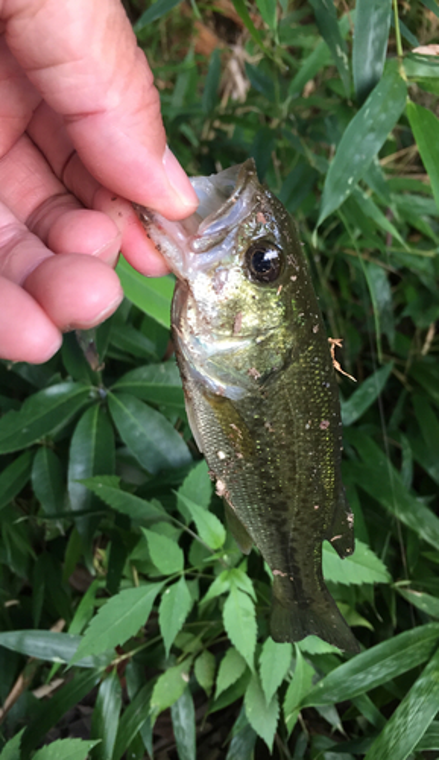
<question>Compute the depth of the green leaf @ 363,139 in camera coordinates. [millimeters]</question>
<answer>around 243 millimeters</answer>
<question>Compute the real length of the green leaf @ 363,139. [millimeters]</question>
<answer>around 68 millimeters</answer>
